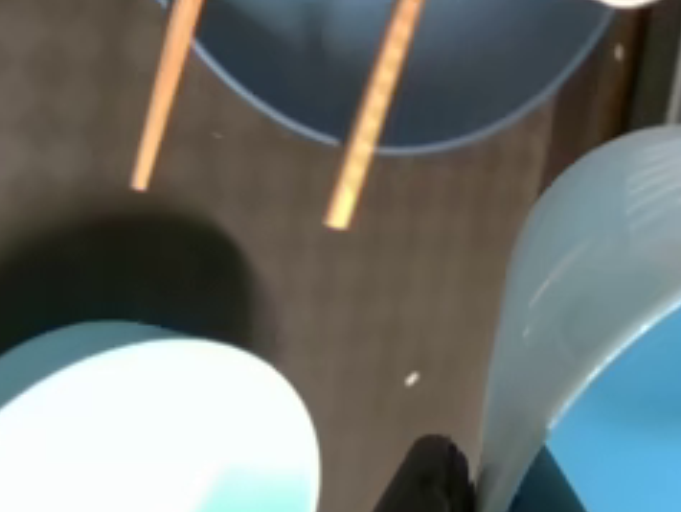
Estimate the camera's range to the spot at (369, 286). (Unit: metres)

0.356 metres.

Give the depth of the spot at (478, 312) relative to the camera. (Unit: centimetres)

39.5 centimetres.

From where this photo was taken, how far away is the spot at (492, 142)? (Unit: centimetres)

36.9 centimetres.

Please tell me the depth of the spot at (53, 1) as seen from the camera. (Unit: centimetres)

26.1 centimetres.

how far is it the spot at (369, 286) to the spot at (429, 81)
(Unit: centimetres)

8.5 centimetres.

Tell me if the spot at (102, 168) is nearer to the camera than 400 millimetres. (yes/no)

Yes.

